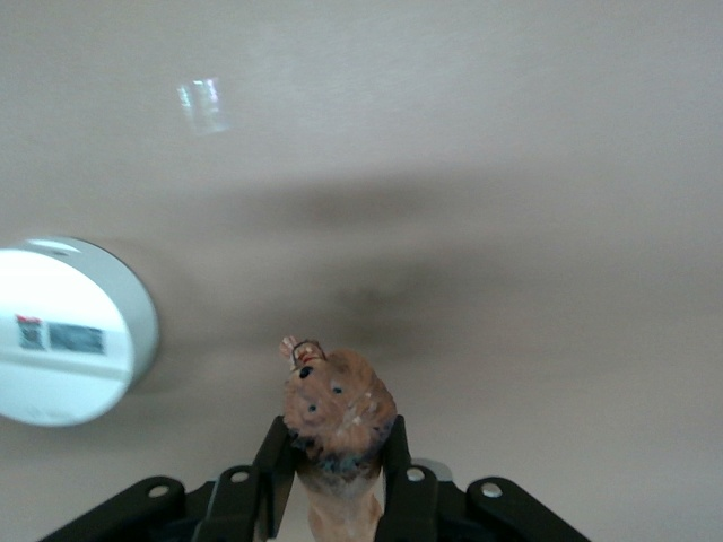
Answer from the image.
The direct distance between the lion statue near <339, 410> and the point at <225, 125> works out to 20.4 cm.
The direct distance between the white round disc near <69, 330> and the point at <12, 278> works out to 4.3 cm.
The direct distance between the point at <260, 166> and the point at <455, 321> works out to 16.7 cm.
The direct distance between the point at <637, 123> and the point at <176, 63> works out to 28.1 cm.
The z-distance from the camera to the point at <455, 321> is 30.8 cm.
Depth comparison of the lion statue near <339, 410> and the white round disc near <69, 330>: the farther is the white round disc.
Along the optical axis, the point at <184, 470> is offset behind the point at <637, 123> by 7.3 cm.
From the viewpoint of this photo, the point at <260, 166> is 27.2 cm away.
